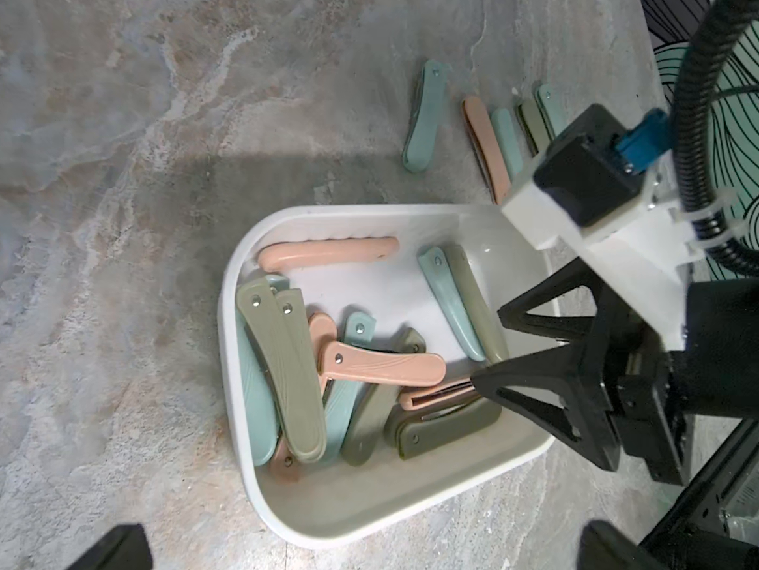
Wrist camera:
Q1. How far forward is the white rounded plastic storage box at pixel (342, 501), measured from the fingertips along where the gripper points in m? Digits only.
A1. 0.112

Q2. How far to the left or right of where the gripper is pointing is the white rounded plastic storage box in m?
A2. left: 0.009

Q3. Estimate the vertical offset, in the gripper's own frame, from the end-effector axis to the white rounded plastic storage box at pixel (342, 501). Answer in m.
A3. down: 0.125

